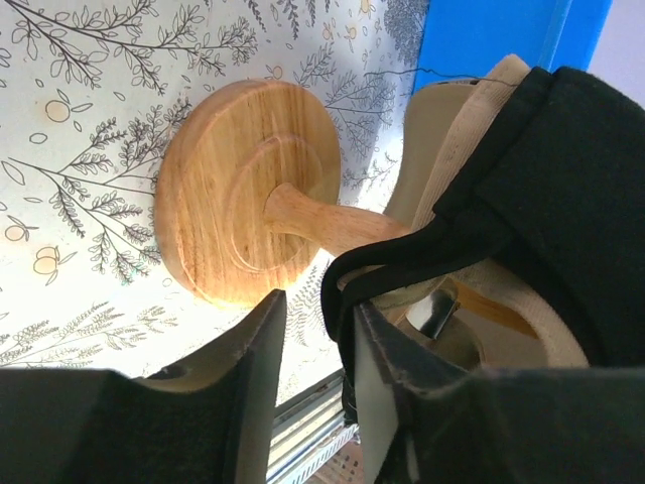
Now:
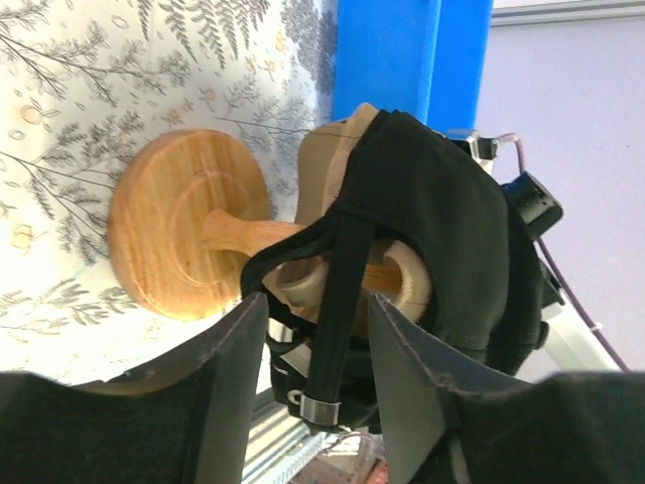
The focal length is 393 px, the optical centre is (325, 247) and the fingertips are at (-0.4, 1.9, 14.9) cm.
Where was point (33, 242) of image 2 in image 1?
[60, 266]
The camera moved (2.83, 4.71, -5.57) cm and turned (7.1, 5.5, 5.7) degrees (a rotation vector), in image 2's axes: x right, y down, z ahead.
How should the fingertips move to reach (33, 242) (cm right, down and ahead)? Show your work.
Match in image 1: (60, 266)
Lens distortion: small
Corrected for the turn = (60, 266) rotated by (-7.1, -5.5, -5.7) degrees = (1, 350)
Parallax in y = 350 − 242 = 108 px
Pixels from centre = 350 − 247 = 103 px
Depth = (focal length × move down − pixels from centre × move ahead) ÷ parallax = (393 × 4.71 − 103 × (-5.57)) ÷ 108 = (1851.03 − (-573.71)) ÷ 108 = 2424.74 ÷ 108 = 22.5 cm
Right of the camera ≈ -17.0 cm
Down from the camera ≈ -0.3 cm
Offset = (right, down, depth) − fingertips = (-17.0, -0.3, 22.5) − (-0.4, 1.9, 14.9) = (-16.6, -2.2, 7.6) cm
Would the fingertips close on that exact spot? no
